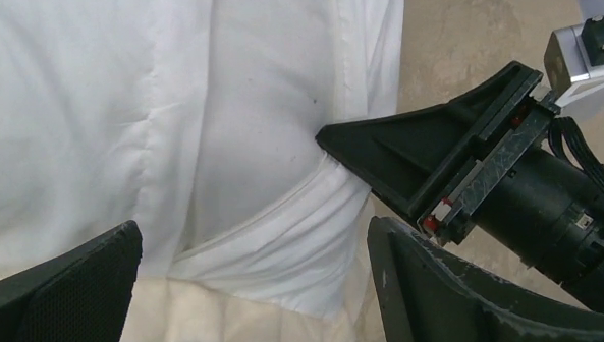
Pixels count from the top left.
Prompt: Depth of the point at (73, 130) from the viewer?
a: 17.8 cm b: 27.6 cm
Response: a

Prompt: What's the distance between the point at (99, 10) and the point at (73, 130)?
a: 5.1 cm b: 3.4 cm
Response: a

Prompt: What's the distance from my viewpoint to the point at (366, 148)?
a: 13.4 cm b: 24.9 cm
Response: b

Prompt: So which is further, the point at (452, 18) or the point at (541, 135)?
a: the point at (452, 18) b: the point at (541, 135)
Response: a

Prompt: What's the camera depth reading for the point at (99, 10)?
a: 63.1 cm b: 32.9 cm c: 17.2 cm d: 121.0 cm
Response: c

Prompt: distance camera the point at (162, 272)
a: 11.7 cm b: 44.1 cm c: 85.5 cm d: 22.7 cm
Response: d

Prompt: Please report the distance between the lens and the point at (580, 229).
a: 21.4 cm b: 34.4 cm c: 13.3 cm d: 55.3 cm
Response: a

